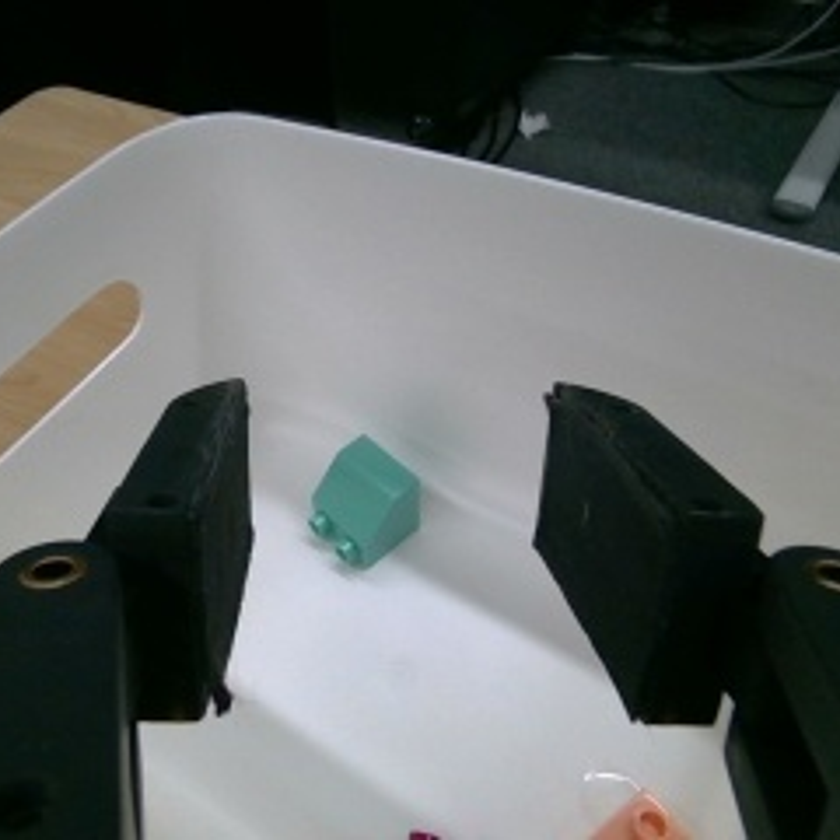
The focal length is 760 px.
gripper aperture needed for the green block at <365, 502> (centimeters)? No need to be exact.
roughly 4cm
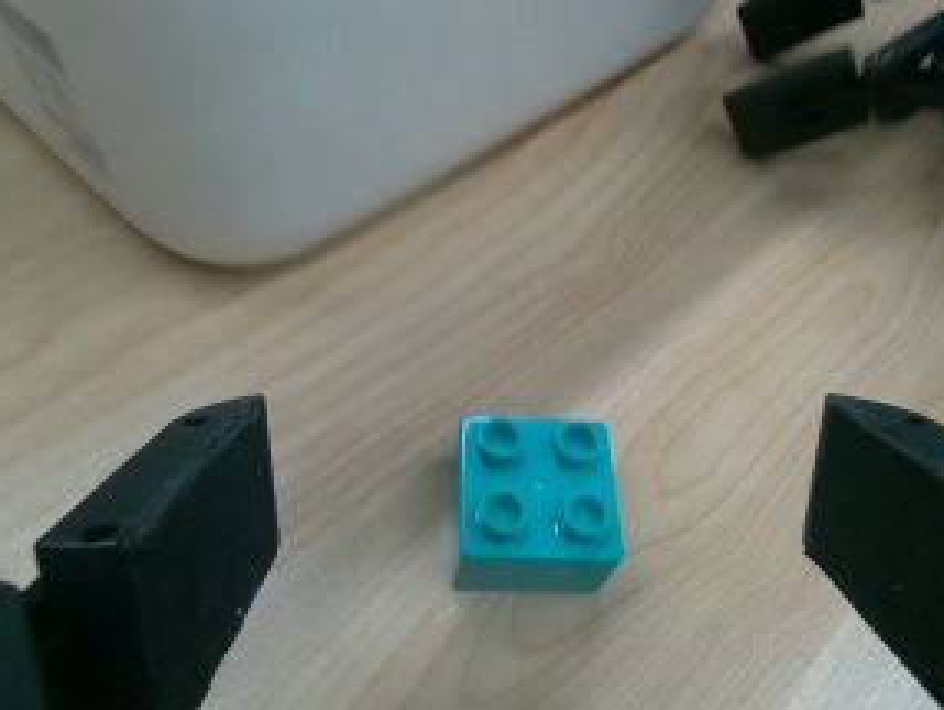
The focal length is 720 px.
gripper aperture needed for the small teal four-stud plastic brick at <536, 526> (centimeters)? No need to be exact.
roughly 3cm
